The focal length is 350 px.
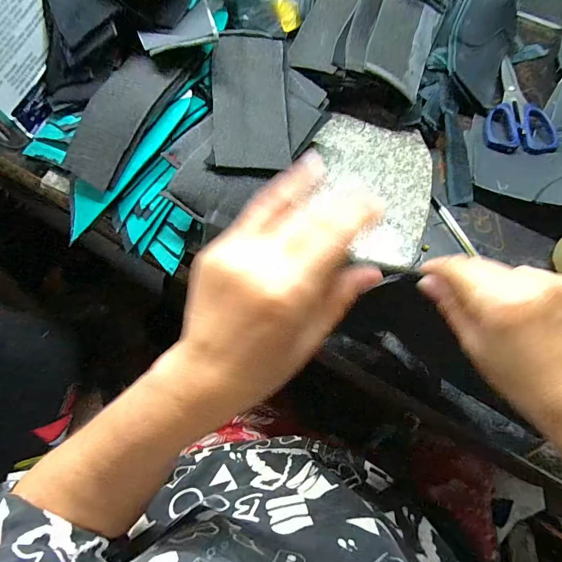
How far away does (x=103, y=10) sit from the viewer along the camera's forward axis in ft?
1.176

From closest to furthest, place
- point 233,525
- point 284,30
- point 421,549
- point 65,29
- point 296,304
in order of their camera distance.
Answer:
point 296,304 < point 233,525 < point 421,549 < point 65,29 < point 284,30

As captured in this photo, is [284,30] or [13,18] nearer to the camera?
[13,18]

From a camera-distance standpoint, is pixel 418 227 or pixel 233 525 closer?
pixel 233 525

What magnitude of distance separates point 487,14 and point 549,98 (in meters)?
0.140

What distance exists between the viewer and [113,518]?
0.243 meters

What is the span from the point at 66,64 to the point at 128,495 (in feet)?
1.395

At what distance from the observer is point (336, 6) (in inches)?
17.78

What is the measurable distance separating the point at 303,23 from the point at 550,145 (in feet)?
1.107

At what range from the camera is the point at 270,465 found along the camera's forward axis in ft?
1.242

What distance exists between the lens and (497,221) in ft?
1.323

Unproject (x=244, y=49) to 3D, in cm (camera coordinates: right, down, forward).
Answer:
(-4.0, -25.5, 38.4)

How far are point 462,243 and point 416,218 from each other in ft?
0.195

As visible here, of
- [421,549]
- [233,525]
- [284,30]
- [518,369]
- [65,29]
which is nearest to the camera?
[518,369]

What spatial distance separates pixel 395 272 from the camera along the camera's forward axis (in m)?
0.253

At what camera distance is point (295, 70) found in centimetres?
39.7

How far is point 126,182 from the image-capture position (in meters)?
0.355

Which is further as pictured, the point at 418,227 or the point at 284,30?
the point at 284,30

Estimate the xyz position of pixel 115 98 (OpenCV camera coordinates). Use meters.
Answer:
(-0.171, -0.188, 0.360)

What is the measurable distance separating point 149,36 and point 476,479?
718 mm

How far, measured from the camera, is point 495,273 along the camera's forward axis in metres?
0.222

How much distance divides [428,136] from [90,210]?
39.7 centimetres

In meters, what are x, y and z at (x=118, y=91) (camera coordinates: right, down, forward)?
(-0.170, -0.198, 0.363)
